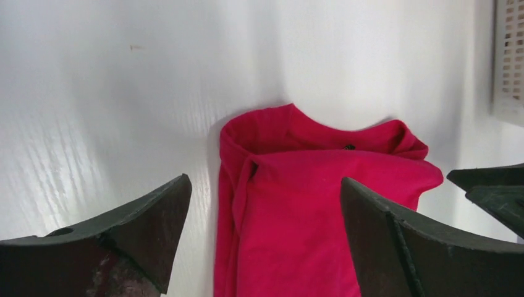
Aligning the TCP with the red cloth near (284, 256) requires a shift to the right.
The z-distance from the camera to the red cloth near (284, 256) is 8.8 in.
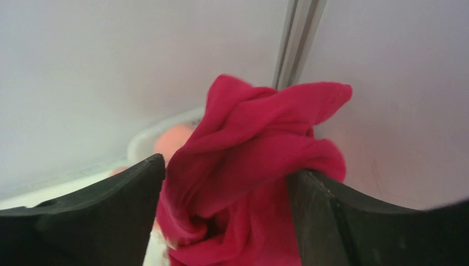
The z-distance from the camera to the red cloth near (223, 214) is 5.4 in.
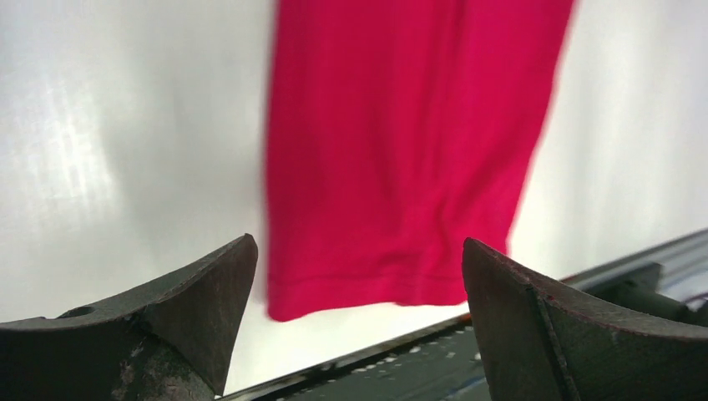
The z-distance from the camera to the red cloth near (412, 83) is 9.0 in.
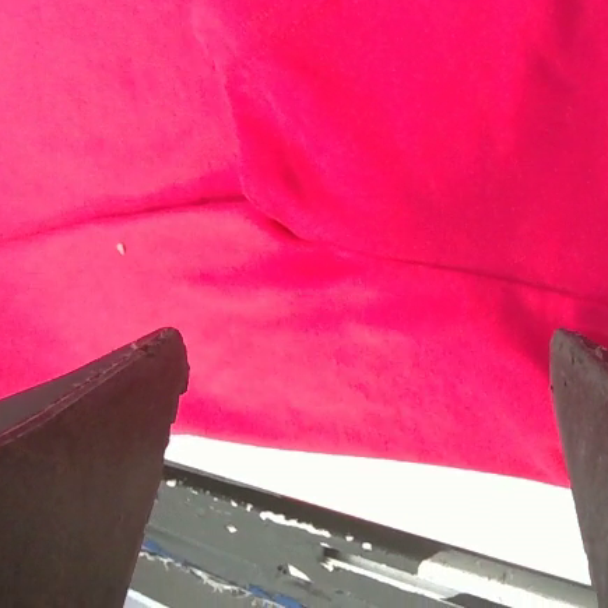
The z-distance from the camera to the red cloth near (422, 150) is 6.5 in.
